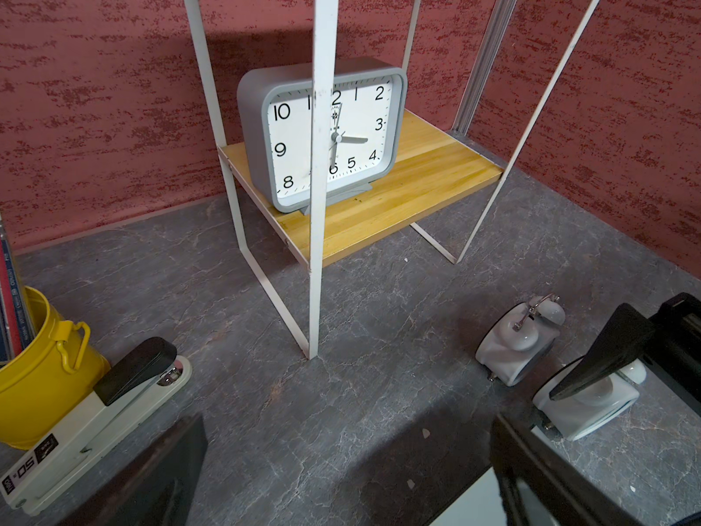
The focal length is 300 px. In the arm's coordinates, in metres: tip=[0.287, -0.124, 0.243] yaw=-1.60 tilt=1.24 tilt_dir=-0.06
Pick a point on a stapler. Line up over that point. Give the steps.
Stapler: pixel (144, 378)
Spot straight below the gripper: (318, 517)
Offset right in the picture ≈ -0.172 m
Offset up in the picture ≈ 0.089 m
Picture right, in the arm's axes = (cos(yaw), sin(yaw)) = (cos(-1.60), sin(-1.60)) = (-0.029, -1.000)
Picture up, in the arm's axes = (-sin(yaw), cos(yaw)) = (1.000, -0.029)
Move = offset right × picture right + offset up × picture up = -0.172 × (-0.029, -1.000) + 0.089 × (1.000, -0.029) = (0.094, 0.169) m
Target = tip + move = (0.287, -0.124) + (0.094, 0.169) = (0.381, 0.045) m
Length of the move = √(0.094² + 0.169²) = 0.193 m
Lined up already (within 0.02 m)? 0.193 ≥ 0.02, so no
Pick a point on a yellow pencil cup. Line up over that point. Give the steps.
Yellow pencil cup: pixel (19, 400)
Spot straight below the gripper: (318, 517)
Offset right in the picture ≈ -0.239 m
Offset up in the picture ≈ 0.057 m
Picture right, in the arm's axes = (cos(yaw), sin(yaw)) = (cos(-1.60), sin(-1.60)) = (-0.029, -1.000)
Picture up, in the arm's axes = (-sin(yaw), cos(yaw)) = (1.000, -0.029)
Move = offset right × picture right + offset up × picture up = -0.239 × (-0.029, -1.000) + 0.057 × (1.000, -0.029) = (0.064, 0.237) m
Target = tip + move = (0.287, -0.124) + (0.064, 0.237) = (0.351, 0.113) m
Length of the move = √(0.064² + 0.237²) = 0.245 m
Lined up already (within 0.02 m)? 0.245 ≥ 0.02, so no
